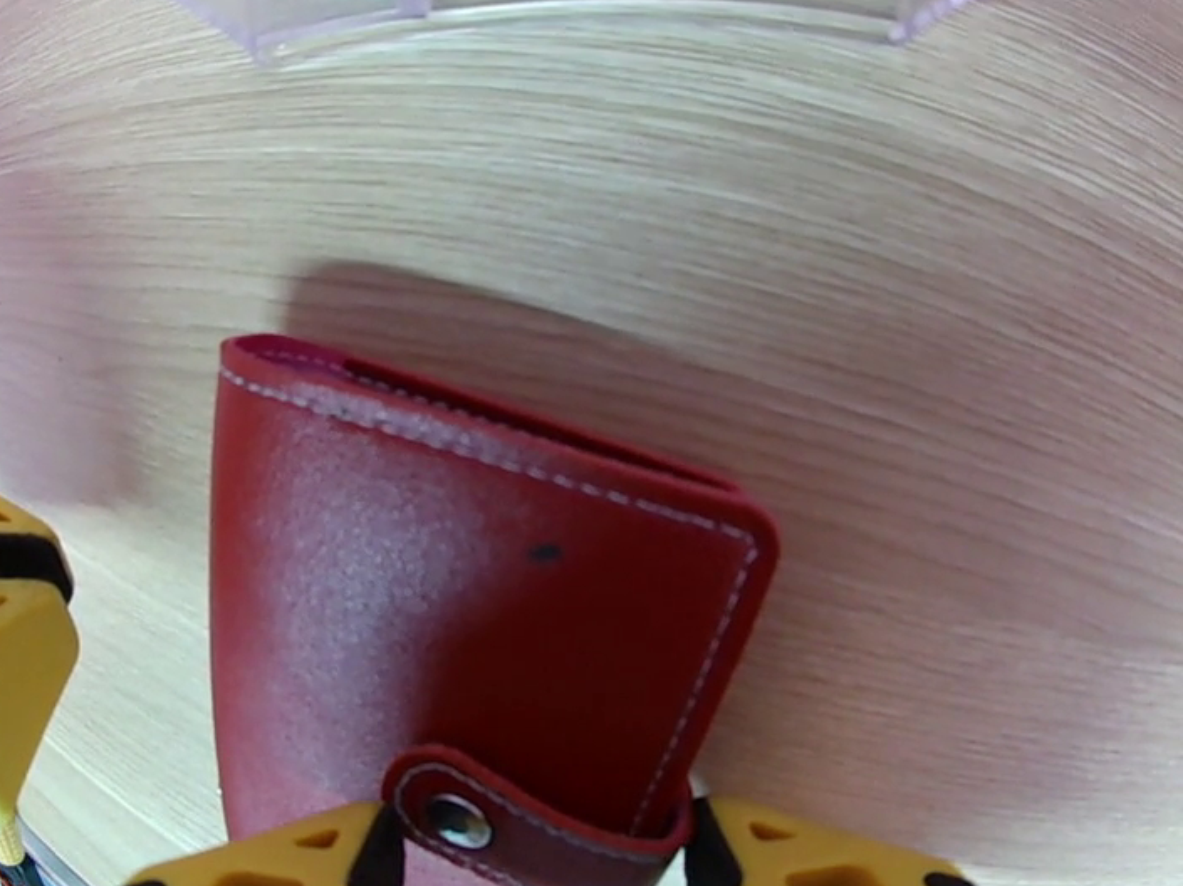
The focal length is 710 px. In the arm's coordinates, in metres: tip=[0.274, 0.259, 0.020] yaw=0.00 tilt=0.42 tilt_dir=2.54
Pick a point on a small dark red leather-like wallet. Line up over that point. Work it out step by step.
Small dark red leather-like wallet: at (485, 608)
Going straight down, the gripper lands at: (551, 833)
Error right in the picture ≈ -0.007 m
Error up in the picture ≈ 0.036 m
Picture right, in the arm's axes = (cos(yaw), sin(yaw)) = (cos(0.00), sin(0.00)) = (1.000, 0.000)
Picture up, in the arm's axes = (-sin(yaw), cos(yaw)) = (0.000, 1.000)
Move = error right × picture right + error up × picture up = -0.007 × (1.000, 0.000) + 0.036 × (0.000, 1.000) = (-0.007, 0.036) m
Goal = tip + move = (0.274, 0.259) + (-0.007, 0.036) = (0.267, 0.295) m
Distance to move = √((-0.007)² + 0.036²) = 0.037 m
Lined up before the move (within 0.02 m)? 0.037 ≥ 0.02, so no
